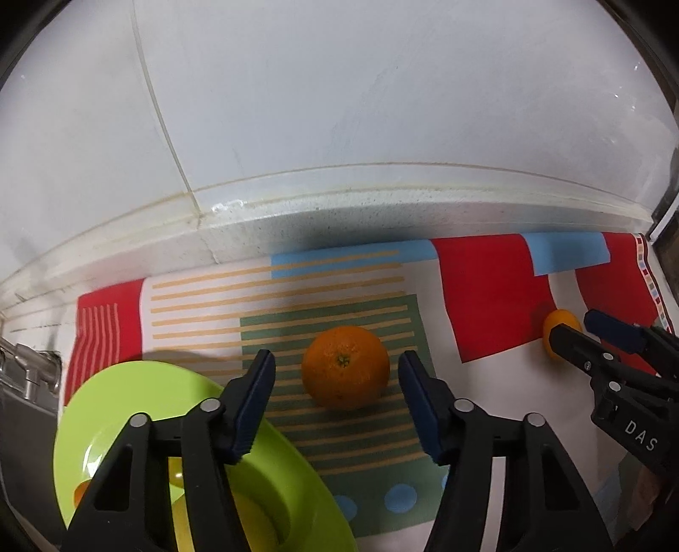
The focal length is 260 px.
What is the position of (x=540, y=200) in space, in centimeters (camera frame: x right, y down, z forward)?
(16.9, -7.3, 15.7)

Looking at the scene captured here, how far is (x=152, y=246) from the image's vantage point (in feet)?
0.469

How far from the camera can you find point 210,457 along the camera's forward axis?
5.3 cm

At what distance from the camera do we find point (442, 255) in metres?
0.160

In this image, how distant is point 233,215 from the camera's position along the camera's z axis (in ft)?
0.476

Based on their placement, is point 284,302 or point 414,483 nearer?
point 414,483

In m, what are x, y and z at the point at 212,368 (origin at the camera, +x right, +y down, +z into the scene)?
(-0.072, 0.047, 0.135)

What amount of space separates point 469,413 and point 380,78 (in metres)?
0.147

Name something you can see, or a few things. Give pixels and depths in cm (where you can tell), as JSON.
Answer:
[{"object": "metal tap fitting", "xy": [30, 373]}, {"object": "lime-green plate", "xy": [127, 390], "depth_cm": 10.9}, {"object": "large orange", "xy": [344, 365], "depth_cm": 10.7}]

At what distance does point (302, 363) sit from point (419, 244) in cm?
10.5

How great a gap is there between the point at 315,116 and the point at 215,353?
0.142 metres

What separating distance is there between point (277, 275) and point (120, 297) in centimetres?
12.9

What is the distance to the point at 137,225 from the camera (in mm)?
138

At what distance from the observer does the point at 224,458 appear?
0.201ft

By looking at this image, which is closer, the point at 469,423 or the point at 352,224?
the point at 469,423

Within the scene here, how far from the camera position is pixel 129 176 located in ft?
0.360

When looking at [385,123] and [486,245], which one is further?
[486,245]

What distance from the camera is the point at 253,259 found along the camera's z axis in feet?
0.527
